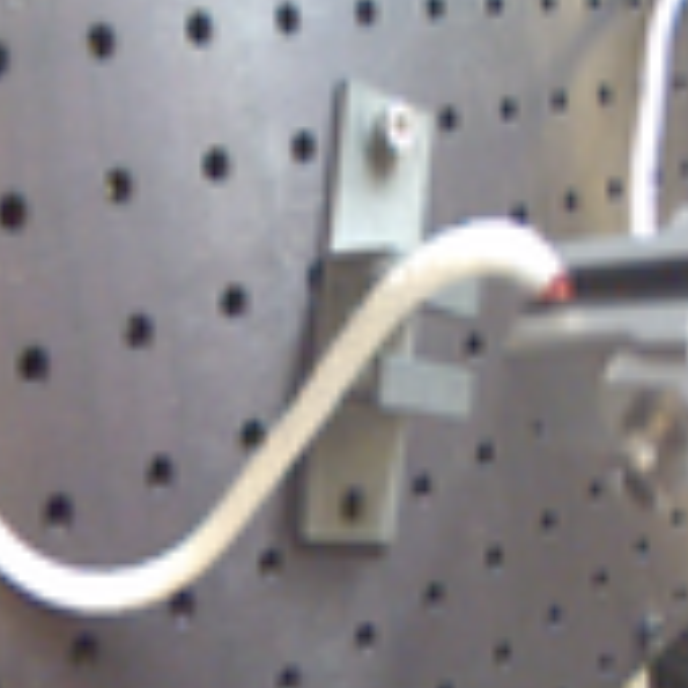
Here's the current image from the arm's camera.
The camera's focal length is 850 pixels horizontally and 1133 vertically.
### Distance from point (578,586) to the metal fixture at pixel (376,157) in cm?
13.5 cm

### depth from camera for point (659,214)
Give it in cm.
30.2 cm

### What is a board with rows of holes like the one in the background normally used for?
Hanging or mounting tools and parts

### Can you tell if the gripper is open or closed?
No, it can't be told from this view

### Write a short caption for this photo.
White cable in front of a grey pegboard

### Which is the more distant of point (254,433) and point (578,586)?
point (578,586)

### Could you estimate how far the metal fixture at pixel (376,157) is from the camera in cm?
21.9 cm

